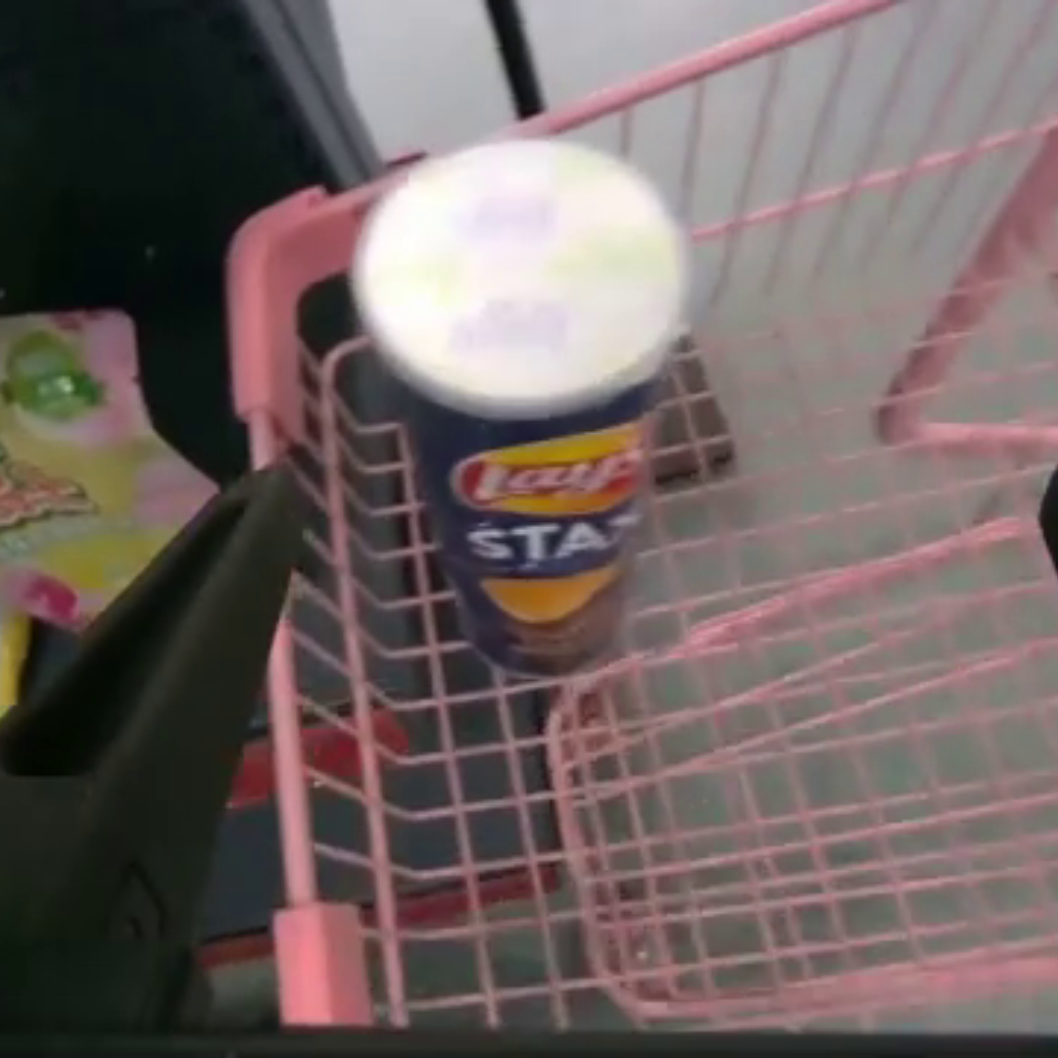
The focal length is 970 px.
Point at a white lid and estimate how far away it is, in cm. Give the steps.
Position in the image: (521, 254)
Opposite edges: (351, 279), (686, 279)
Apparent size = 686 − 351 = 335 px
Physical size ≈ 7.0 cm
Distance from the camera = focal length × physical size / apparent size = 970 × 7.0 / 335 = 20.3 cm
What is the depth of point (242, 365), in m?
0.311
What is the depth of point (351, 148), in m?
0.555
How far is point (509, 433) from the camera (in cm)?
20.2
